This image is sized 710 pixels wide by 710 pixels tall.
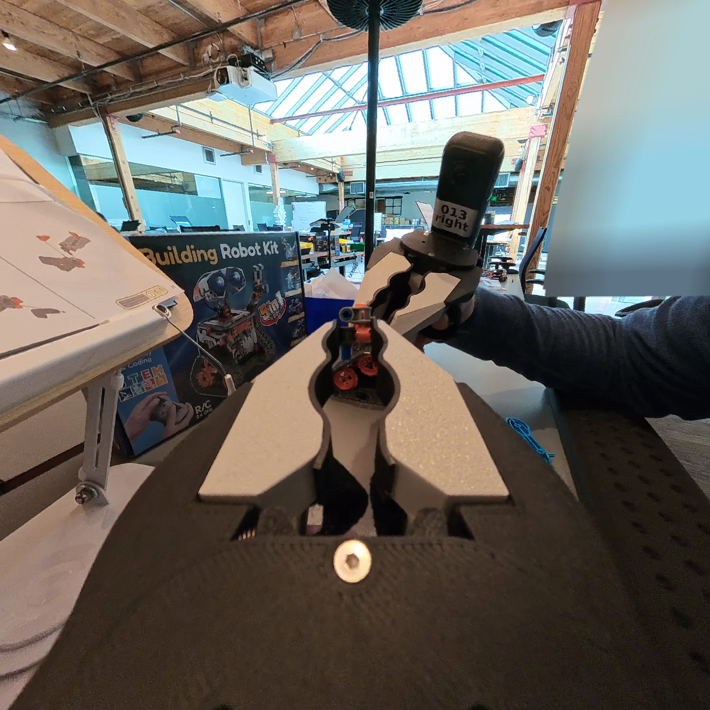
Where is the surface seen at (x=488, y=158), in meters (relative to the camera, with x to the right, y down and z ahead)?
(0.097, -0.144, 0.218)

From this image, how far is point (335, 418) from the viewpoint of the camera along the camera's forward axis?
39.8 centimetres

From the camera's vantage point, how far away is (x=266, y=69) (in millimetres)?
3770

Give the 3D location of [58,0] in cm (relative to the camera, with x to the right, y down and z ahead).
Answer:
(-298.2, -356.3, 299.7)

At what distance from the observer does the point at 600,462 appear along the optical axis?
0.297m

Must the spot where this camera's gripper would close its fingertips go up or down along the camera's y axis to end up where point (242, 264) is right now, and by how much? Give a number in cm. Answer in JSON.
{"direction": "up", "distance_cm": 10.7}

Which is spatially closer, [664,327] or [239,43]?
[664,327]

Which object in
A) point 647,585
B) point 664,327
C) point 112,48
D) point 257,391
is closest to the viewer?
point 257,391

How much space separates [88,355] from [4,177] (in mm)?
164

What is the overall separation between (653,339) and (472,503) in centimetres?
40.1

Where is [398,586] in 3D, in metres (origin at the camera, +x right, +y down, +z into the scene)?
(0.007, 0.036, 0.046)

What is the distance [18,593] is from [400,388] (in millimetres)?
296

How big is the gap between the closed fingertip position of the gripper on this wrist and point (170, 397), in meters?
0.298

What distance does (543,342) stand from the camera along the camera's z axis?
1.159 ft

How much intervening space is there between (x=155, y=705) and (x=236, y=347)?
1.345 ft

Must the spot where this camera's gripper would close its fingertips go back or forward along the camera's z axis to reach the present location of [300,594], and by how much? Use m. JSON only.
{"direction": "back", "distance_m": 0.106}

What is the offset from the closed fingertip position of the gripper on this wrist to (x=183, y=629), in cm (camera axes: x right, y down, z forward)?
(-2.4, 5.4, -11.0)

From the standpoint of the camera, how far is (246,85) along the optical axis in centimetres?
353.1

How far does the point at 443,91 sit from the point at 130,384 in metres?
6.553

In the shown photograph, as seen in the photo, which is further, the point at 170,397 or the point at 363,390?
the point at 363,390

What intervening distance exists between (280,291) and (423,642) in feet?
1.557

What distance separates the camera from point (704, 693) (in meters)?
0.149

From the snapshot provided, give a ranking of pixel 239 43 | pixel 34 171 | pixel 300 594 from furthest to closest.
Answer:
pixel 239 43, pixel 34 171, pixel 300 594

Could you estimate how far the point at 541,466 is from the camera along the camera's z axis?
0.225 feet

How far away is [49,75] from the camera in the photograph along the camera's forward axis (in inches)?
164.36

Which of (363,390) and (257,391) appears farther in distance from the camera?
(363,390)

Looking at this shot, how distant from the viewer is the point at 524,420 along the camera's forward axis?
0.393 metres
